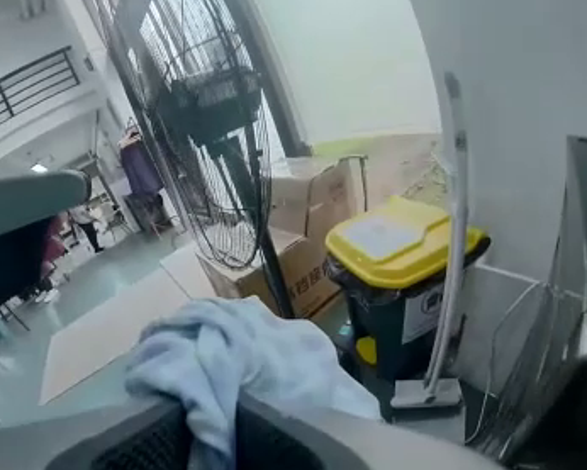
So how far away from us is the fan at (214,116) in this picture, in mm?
521 mm

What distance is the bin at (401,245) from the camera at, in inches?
28.3 in

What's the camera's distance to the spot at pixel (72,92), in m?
2.761 m

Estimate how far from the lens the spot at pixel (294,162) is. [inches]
53.0 in

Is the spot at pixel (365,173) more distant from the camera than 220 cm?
No

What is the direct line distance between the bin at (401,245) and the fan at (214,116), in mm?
575 mm

